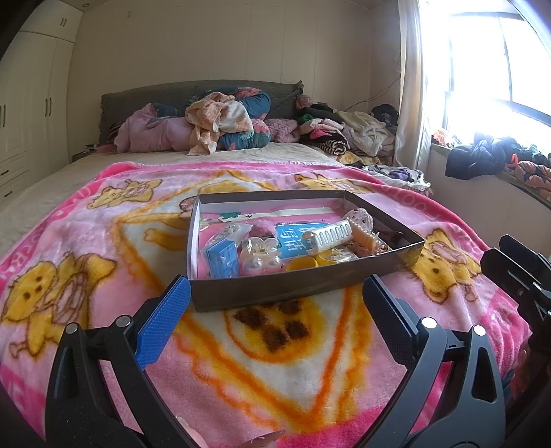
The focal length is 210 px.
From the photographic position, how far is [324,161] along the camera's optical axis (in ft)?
3.32

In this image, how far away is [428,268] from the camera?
0.817 feet

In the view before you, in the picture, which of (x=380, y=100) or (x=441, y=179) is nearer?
(x=441, y=179)

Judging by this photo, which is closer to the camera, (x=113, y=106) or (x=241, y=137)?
(x=241, y=137)

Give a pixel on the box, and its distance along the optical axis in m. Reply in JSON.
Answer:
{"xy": [292, 291], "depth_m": 0.195}

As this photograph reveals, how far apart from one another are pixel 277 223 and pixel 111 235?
283 mm

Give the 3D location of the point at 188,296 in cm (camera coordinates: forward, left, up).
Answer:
(10.3, 4.7, -4.2)

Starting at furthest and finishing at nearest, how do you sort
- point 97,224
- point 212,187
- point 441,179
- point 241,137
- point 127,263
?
point 441,179
point 241,137
point 212,187
point 97,224
point 127,263

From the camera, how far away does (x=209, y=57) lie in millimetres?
1701

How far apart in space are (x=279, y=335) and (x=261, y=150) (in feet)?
3.82

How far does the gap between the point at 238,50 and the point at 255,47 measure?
18.9 centimetres

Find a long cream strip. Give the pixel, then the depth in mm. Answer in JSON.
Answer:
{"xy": [296, 213], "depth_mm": 391}

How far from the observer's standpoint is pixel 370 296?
97mm

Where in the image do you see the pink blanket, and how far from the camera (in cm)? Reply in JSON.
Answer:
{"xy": [103, 241], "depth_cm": 25.4}

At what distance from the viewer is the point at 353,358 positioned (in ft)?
0.48

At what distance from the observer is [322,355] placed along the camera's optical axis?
0.496ft

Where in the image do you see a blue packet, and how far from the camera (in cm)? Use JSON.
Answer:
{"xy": [222, 258], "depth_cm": 19.1}

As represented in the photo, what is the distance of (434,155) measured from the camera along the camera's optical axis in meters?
1.43

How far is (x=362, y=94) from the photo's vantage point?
2.17 meters

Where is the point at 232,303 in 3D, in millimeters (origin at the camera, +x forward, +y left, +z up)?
(181, 39, -77)

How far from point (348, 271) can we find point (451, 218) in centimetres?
39.8

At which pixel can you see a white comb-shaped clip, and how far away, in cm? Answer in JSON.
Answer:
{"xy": [330, 236], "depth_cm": 24.1}
